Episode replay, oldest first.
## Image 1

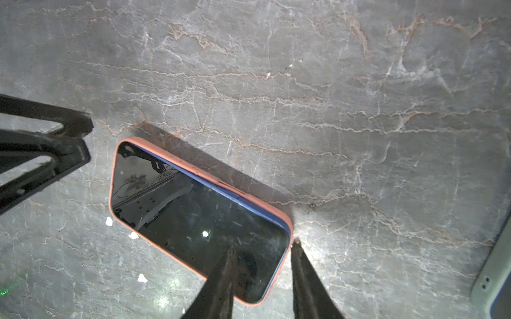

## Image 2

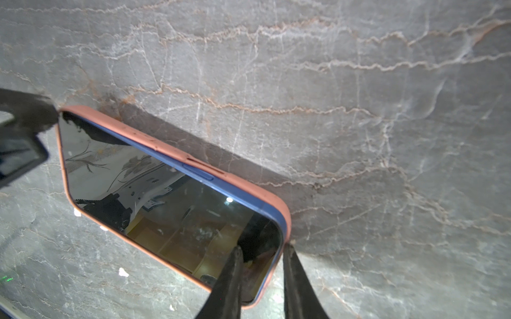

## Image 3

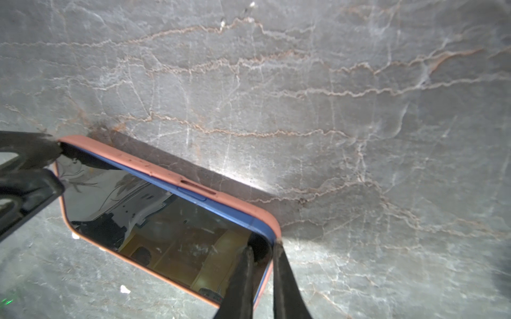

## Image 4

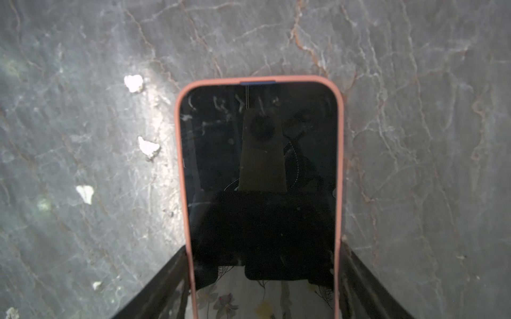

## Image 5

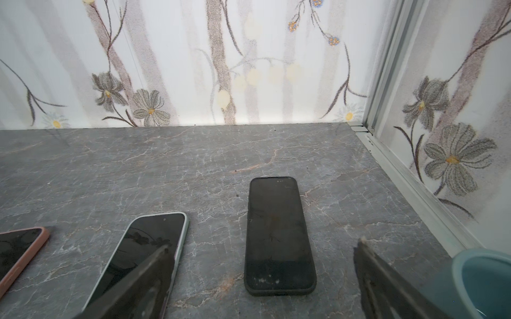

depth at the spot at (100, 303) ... 2.4 in
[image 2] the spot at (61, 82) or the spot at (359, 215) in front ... The spot at (359, 215)
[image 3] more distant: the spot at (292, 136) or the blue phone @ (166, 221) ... The blue phone @ (166, 221)
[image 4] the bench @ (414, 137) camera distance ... 3.6 in
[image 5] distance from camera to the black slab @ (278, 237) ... 8.5 in
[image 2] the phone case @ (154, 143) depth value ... 3.8 in
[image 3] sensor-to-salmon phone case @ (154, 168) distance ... 4.2 in
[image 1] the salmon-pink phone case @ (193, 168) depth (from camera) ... 5.2 in
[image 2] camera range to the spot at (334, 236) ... 3.7 in
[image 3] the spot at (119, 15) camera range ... 3.7 in
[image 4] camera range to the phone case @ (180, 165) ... 3.6 in
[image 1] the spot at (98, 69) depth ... 6.2 in
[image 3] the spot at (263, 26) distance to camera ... 3.2 in
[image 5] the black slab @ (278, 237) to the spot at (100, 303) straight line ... 7.1 in
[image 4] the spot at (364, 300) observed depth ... 2.6 in
